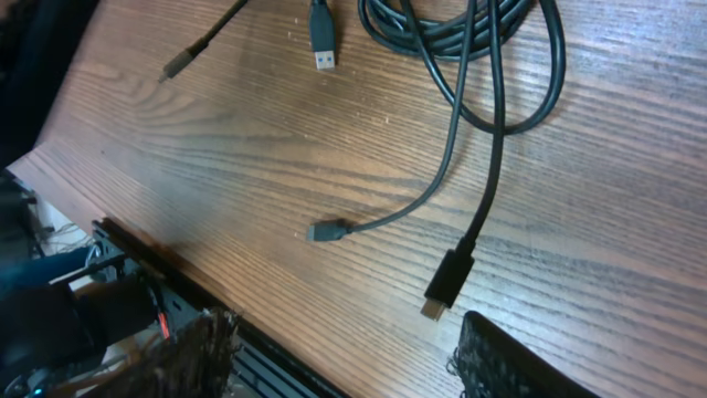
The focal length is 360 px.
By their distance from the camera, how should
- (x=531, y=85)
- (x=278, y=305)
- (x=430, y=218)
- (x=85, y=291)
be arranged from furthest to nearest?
(x=85, y=291)
(x=278, y=305)
(x=430, y=218)
(x=531, y=85)

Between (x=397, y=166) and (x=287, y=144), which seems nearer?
(x=397, y=166)

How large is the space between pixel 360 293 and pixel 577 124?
18.2 cm

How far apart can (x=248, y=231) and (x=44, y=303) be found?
0.191 m

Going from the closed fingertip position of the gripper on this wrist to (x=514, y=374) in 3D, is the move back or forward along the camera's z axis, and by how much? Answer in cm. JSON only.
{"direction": "back", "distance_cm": 3.0}

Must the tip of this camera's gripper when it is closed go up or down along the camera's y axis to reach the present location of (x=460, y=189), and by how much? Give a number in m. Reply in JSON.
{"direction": "up", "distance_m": 0.039}

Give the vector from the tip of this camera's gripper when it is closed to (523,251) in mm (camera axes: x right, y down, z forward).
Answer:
(99, -4, 109)

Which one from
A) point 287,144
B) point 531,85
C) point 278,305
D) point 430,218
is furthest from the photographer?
point 278,305

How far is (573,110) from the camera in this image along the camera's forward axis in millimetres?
175

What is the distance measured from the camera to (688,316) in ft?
0.556

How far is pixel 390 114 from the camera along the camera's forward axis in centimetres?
22.9

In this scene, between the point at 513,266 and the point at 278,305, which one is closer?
the point at 513,266

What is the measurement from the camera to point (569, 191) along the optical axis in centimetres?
18.4

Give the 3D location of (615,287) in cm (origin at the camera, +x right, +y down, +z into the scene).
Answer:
(13.7, 4.7, 18.3)

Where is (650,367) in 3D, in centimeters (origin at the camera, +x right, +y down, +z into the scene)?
(15.4, 8.8, 18.3)

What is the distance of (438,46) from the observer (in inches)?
7.77

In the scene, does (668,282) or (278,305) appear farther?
(278,305)

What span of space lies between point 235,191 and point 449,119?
20.6 cm

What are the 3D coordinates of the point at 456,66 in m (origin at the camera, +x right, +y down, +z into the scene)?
(0.060, -0.073, 0.200)

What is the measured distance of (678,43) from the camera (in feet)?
0.493

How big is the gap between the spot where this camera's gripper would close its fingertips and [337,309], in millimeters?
207

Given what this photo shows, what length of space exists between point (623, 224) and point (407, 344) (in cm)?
15.9

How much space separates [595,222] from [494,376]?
146 millimetres

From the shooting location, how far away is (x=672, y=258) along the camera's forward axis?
16.8 centimetres

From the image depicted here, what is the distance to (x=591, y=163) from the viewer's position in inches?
6.94

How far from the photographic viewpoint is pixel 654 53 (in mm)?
155

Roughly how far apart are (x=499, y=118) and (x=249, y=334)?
0.301 m
